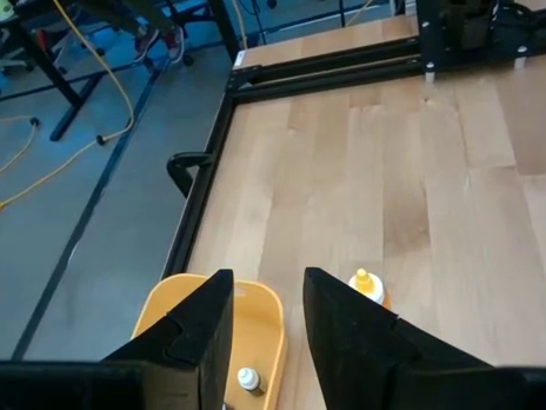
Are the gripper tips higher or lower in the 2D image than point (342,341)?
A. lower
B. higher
B
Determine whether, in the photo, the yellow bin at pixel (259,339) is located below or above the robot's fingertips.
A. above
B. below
B
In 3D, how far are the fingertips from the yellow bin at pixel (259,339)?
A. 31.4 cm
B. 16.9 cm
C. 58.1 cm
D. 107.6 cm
A
